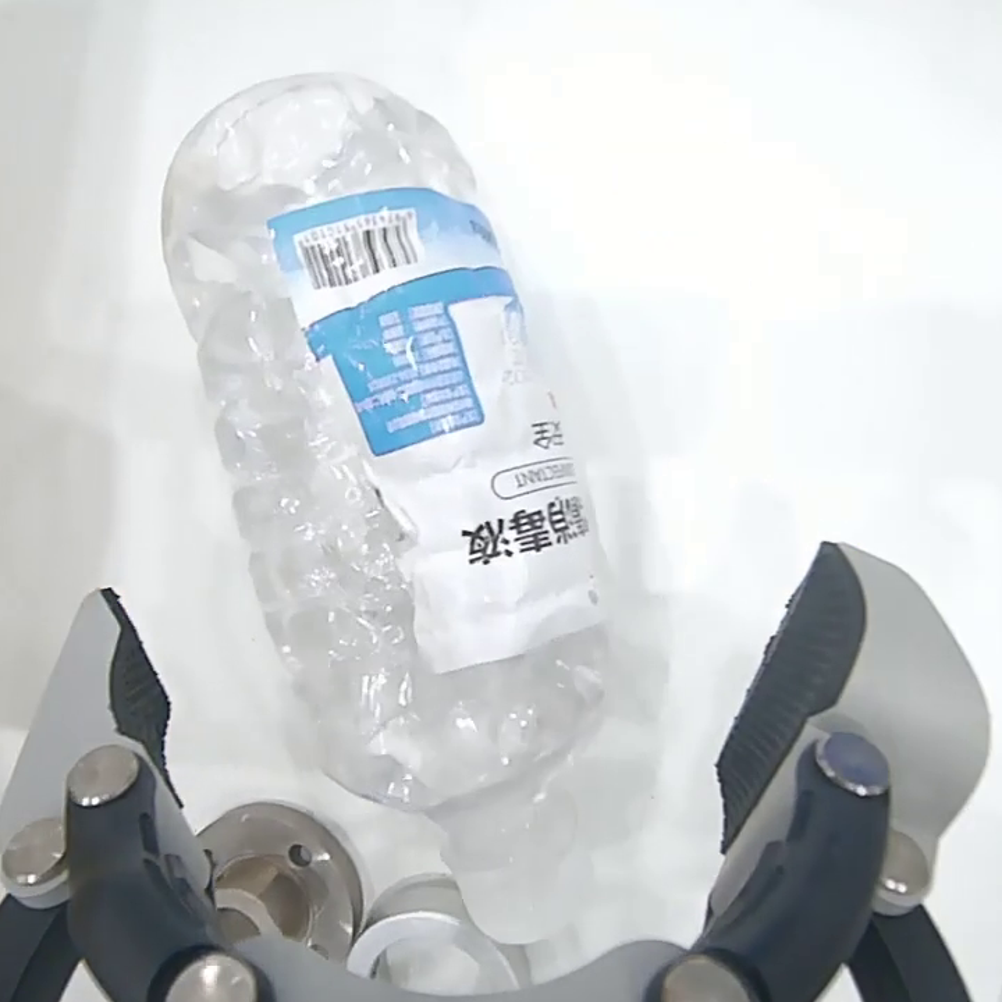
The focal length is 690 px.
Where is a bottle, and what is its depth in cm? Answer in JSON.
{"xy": [411, 497], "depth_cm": 12.5}
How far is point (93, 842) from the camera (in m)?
0.071
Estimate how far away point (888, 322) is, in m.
0.156
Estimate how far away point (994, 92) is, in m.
0.149
